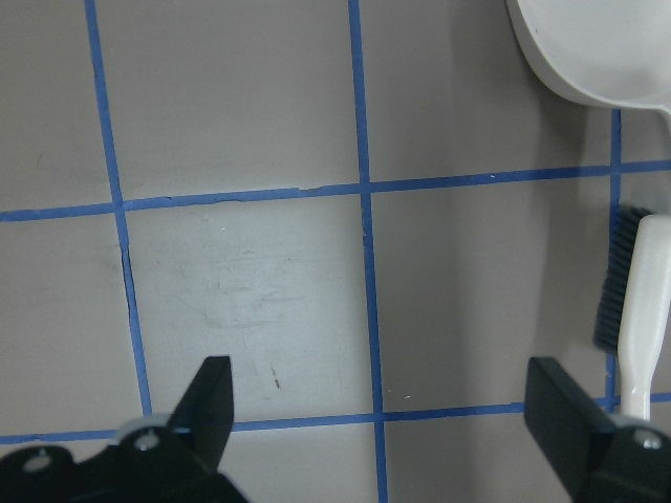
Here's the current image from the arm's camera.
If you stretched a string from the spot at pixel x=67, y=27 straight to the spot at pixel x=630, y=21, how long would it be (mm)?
510 millimeters or so.
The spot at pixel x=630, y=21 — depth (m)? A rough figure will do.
Roughly 0.44 meters from the viewpoint.
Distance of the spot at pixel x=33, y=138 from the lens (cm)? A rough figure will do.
Close to 46 centimeters.
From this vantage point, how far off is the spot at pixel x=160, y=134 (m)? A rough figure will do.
Estimated at 0.46 meters.
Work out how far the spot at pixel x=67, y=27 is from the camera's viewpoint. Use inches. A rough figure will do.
The camera is 17 inches from the spot at pixel x=67, y=27.
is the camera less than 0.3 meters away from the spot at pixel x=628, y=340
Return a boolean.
false
